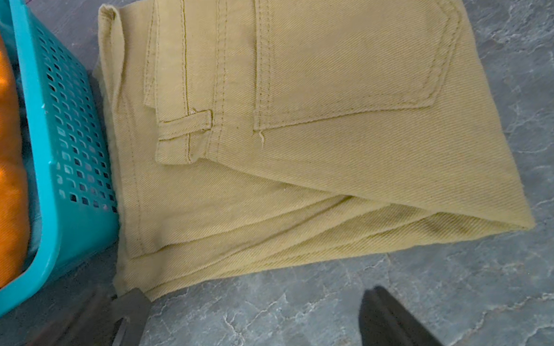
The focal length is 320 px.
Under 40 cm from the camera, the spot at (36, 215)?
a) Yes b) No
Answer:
a)
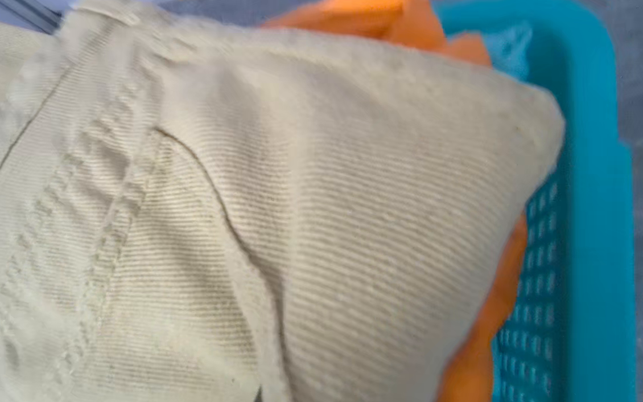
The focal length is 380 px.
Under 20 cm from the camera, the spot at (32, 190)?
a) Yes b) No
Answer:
a)
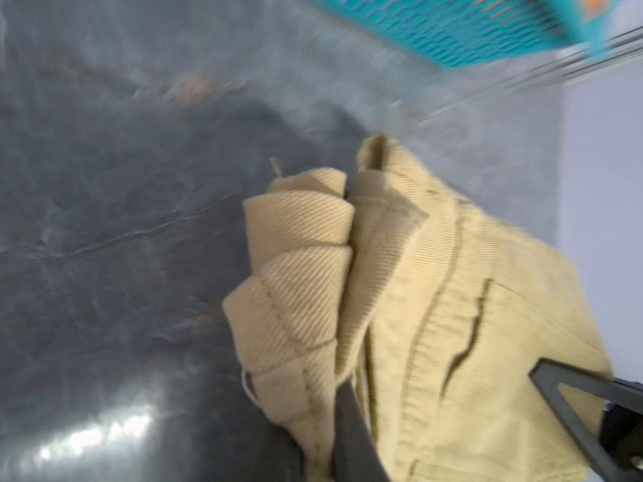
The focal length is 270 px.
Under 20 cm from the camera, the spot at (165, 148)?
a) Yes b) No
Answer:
a)
